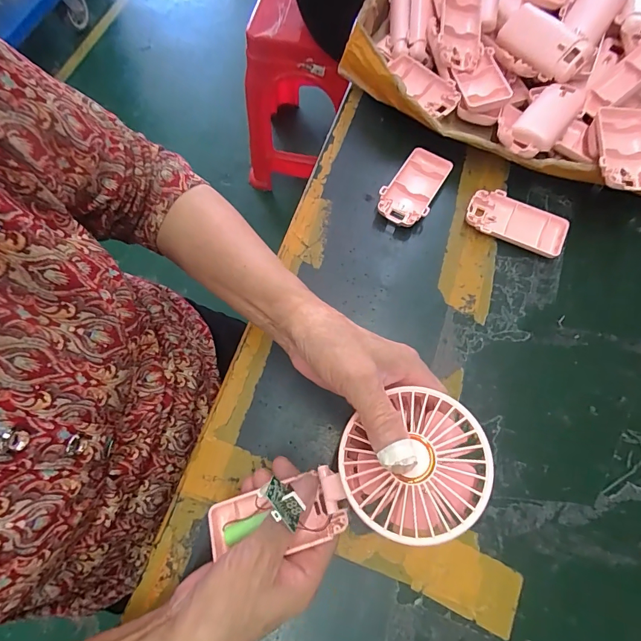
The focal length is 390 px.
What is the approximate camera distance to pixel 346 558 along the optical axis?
11.71 inches

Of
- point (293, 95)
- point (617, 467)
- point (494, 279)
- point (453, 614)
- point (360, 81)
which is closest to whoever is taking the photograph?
point (453, 614)

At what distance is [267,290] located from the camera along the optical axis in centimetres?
27.6

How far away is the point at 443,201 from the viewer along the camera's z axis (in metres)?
0.421

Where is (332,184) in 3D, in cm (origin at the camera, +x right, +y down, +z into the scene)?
(1.3, -14.8, 42.8)

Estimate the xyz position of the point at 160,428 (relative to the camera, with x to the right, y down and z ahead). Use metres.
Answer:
(-0.137, 0.093, 0.339)

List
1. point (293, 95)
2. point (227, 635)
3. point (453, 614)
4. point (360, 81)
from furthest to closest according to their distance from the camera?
1. point (293, 95)
2. point (360, 81)
3. point (453, 614)
4. point (227, 635)

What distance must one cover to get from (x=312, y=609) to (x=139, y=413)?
19.6 cm

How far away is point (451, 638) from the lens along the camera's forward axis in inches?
11.04

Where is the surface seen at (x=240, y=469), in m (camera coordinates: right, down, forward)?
(-0.065, 0.122, 0.320)

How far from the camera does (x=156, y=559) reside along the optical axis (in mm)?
297

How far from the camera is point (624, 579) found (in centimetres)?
29.3

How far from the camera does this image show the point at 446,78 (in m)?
0.425

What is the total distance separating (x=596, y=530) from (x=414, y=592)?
0.491 ft

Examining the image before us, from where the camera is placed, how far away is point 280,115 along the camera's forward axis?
4.831 feet

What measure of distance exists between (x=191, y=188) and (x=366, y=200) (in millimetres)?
183

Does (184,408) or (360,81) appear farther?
(360,81)

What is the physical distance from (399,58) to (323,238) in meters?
0.240

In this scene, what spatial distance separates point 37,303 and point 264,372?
0.585 feet

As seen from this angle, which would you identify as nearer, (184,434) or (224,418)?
(224,418)

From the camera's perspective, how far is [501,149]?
1.289 ft

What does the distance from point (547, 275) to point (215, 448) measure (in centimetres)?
34.8

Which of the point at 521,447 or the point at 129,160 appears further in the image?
the point at 521,447
